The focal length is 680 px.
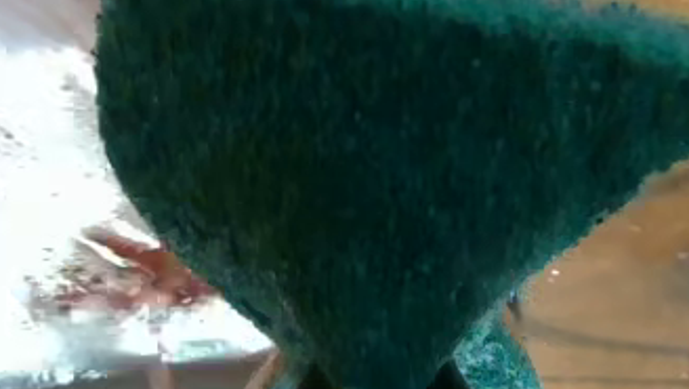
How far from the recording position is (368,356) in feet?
0.259

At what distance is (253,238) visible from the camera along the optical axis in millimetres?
79

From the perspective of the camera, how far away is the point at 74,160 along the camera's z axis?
0.178 m

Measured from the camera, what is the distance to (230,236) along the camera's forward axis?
80 mm

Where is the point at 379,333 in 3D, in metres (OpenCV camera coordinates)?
(0.004, 0.015, 0.078)

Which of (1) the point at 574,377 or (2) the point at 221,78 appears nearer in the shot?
(2) the point at 221,78

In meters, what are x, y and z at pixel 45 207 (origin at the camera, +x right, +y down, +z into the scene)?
(-0.077, 0.003, 0.181)

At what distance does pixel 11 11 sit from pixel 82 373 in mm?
102

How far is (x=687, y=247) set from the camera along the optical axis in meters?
0.243

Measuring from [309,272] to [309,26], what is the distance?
2.7cm

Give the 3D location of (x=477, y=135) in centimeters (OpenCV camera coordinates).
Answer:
(1.4, -0.6, 7.2)

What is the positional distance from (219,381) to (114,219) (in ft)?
0.196

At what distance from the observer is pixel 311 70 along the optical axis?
70 mm

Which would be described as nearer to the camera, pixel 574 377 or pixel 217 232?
pixel 217 232

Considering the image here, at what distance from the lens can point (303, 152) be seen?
74 millimetres

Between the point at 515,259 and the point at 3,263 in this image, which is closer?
the point at 515,259

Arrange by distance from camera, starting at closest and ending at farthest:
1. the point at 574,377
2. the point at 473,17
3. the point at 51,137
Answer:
1. the point at 473,17
2. the point at 51,137
3. the point at 574,377

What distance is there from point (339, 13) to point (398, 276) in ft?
0.096

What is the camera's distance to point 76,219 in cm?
18.4

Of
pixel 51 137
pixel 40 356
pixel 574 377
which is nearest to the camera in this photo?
pixel 51 137

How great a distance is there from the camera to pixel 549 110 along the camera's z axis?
2.82 inches

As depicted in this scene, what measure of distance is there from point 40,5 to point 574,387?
220 millimetres

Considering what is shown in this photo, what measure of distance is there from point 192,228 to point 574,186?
44 mm
